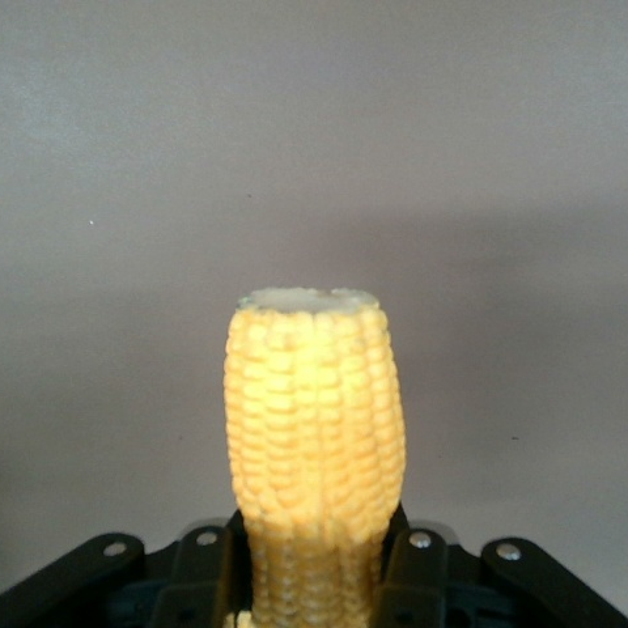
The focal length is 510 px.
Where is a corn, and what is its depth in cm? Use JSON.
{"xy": [314, 418], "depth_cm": 11.6}
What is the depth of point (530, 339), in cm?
31.6
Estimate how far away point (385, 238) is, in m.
0.288
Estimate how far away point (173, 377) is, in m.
0.298
